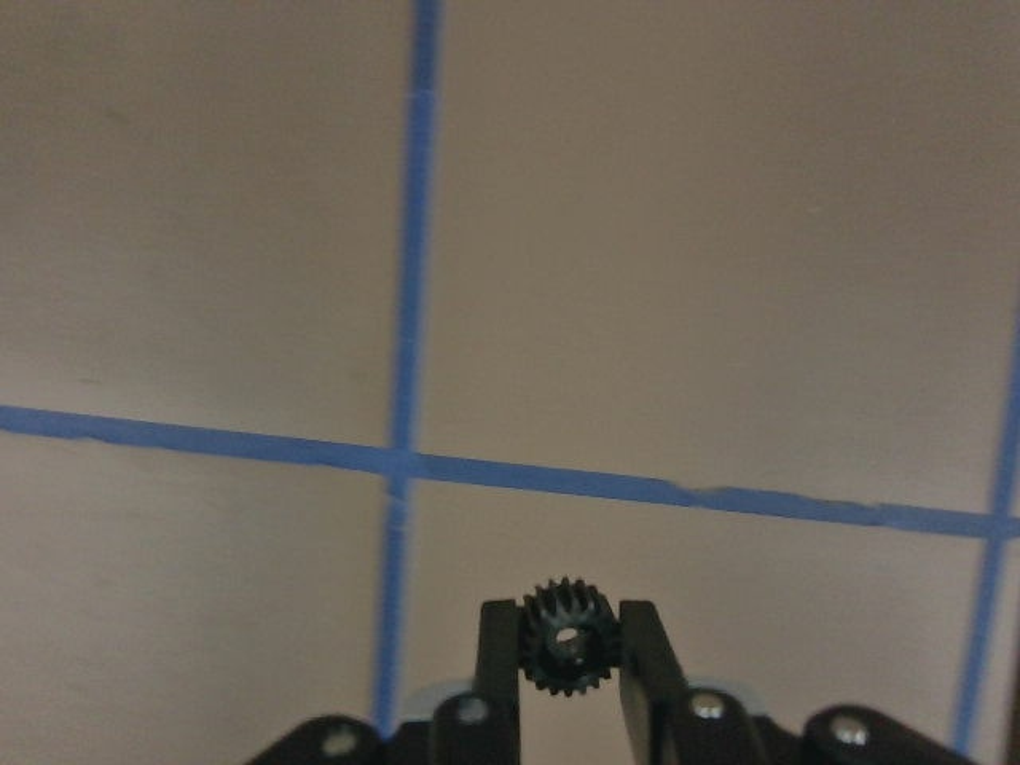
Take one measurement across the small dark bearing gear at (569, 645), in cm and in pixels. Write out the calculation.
Actual size ≈ 2.2 cm
Edge pixels: (566, 693), (574, 582)
Size in the image = sqrt((574 - 566)^2 + (693 - 582)^2) = 111 px
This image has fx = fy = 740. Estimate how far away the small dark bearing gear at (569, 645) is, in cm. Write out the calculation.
Distance = focal length * actual size / size in the image = 740 * 2.2 / 111 = 14.7 cm
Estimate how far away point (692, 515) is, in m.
0.301
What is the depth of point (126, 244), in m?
0.284
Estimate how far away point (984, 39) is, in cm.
28.0
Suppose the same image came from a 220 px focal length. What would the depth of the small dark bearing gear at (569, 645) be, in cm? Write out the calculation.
Distance = focal length * actual size / size in the image = 220 * 2.2 / 111 = 4.4 cm
